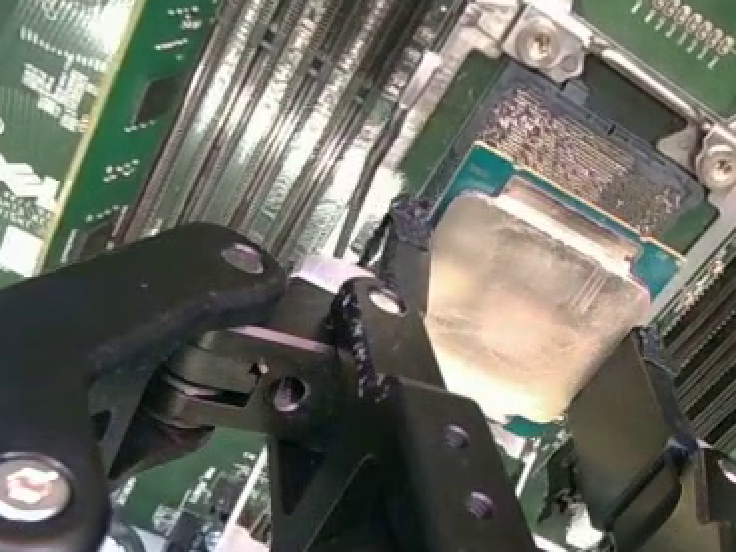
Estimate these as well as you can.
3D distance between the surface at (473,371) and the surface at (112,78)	7.9cm
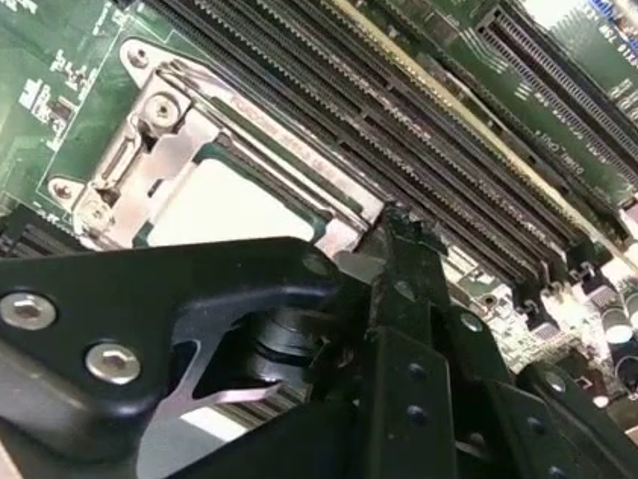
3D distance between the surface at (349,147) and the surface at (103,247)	8.9cm
